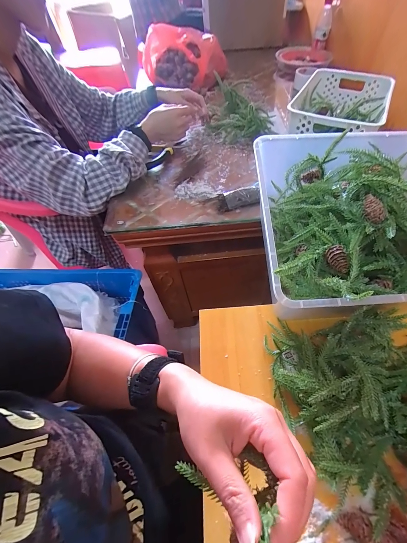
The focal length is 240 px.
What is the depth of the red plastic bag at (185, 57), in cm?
86.1
